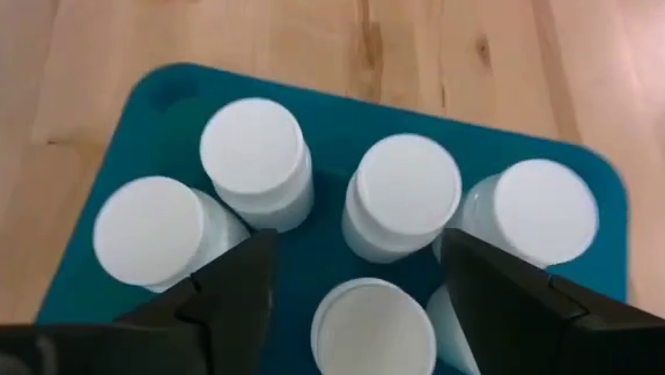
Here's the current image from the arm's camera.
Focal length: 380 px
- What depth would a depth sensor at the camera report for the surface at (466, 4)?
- Depth: 23.4cm.
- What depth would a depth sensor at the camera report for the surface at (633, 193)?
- Depth: 20.2cm.
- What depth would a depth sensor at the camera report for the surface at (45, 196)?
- Depth: 19.5cm.
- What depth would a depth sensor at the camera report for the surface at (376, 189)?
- Depth: 12.6cm.
